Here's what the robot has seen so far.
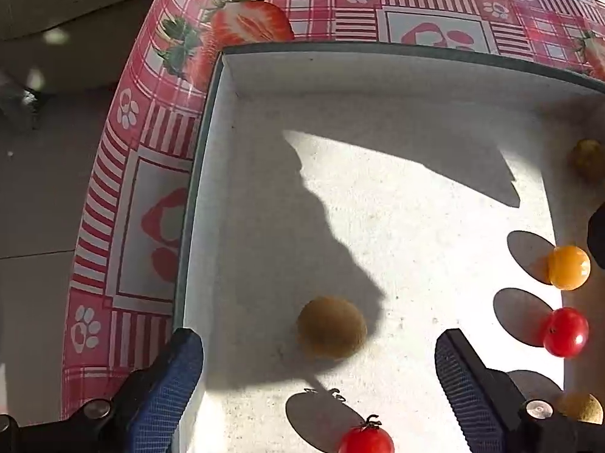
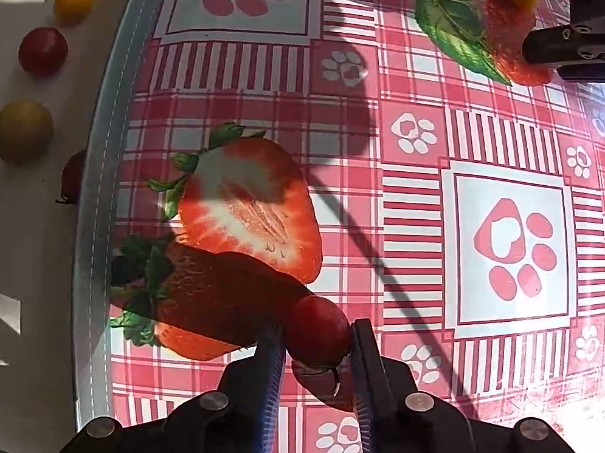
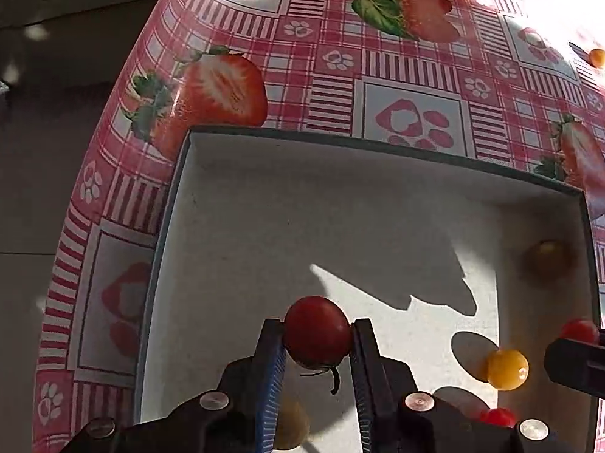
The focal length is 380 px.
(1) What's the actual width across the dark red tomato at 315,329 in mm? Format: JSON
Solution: {"result_mm": 21}
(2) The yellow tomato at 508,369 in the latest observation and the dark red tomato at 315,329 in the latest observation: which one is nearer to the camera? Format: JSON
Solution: {"result": "dark red tomato"}
